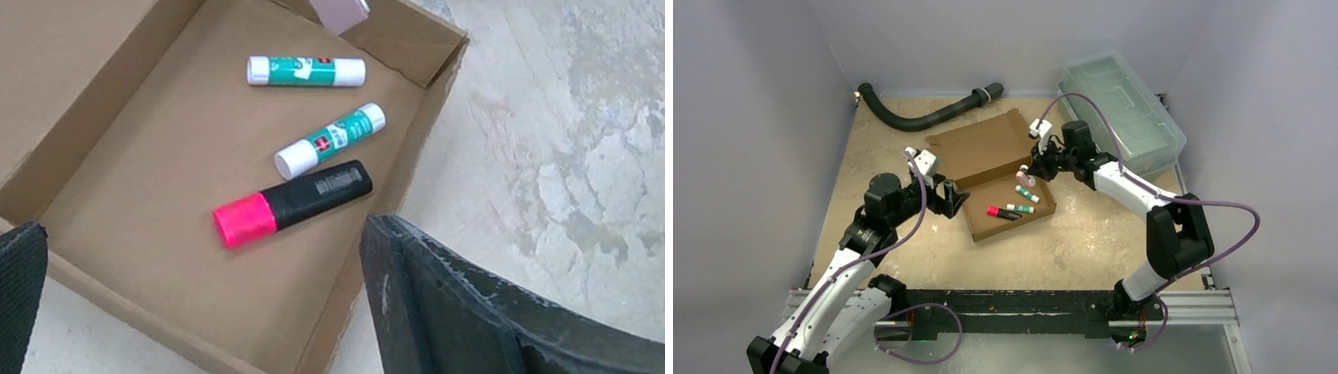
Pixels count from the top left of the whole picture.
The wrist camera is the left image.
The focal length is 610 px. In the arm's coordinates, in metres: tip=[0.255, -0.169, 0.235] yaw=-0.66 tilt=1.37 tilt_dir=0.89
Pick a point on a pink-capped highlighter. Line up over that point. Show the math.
Pink-capped highlighter: pixel (294, 201)
Going straight down, the gripper lands at: (183, 350)
Error right in the image ≈ 0.065 m
Error up in the image ≈ 0.095 m
Image right, in the arm's axes = (cos(yaw), sin(yaw)) = (cos(-0.66), sin(-0.66)) = (0.790, -0.613)
Image up, in the arm's axes = (-sin(yaw), cos(yaw)) = (0.613, 0.790)
Move = error right × image right + error up × image up = 0.065 × (0.790, -0.613) + 0.095 × (0.613, 0.790) = (0.110, 0.035) m
Target = tip + move = (0.255, -0.169) + (0.110, 0.035) = (0.365, -0.134) m
Distance to move = √(0.110² + 0.035²) = 0.115 m
Lined up before the move (within 0.02 m)? 0.115 ≥ 0.02, so no
